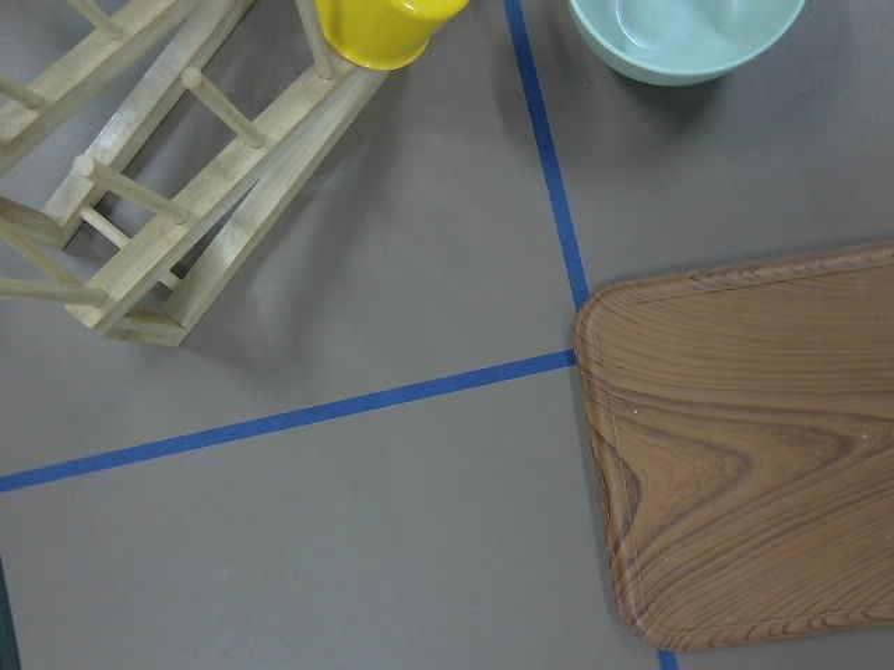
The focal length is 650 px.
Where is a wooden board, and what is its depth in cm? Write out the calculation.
Position in the image: (755, 447)
Edges: (730, 266), (783, 638)
Span in the image = sqrt((783 - 730)^2 + (638 - 266)^2) = 376 px
Physical span ≈ 21.7 cm
Distance = focal length * physical span / span in the image = 650 * 21.7 / 376 = 37.5 cm
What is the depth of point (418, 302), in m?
0.406
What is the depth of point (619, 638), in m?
0.385
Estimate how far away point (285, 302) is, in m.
0.413
